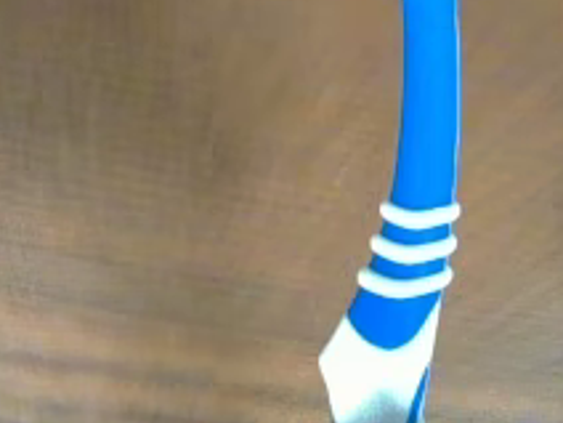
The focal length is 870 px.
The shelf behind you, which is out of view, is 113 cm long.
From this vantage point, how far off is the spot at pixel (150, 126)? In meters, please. The spot at pixel (150, 126) sits about 0.14 m away.
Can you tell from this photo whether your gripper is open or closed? No, it's out of view
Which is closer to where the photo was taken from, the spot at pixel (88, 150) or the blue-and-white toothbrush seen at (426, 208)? the blue-and-white toothbrush seen at (426, 208)
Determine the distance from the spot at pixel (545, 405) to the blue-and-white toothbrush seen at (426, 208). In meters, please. Looks like 0.07 m.
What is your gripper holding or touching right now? I can't tell, because none of my gripper shows in this view.
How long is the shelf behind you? 113 cm
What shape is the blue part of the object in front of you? Long, narrow and slightly curved
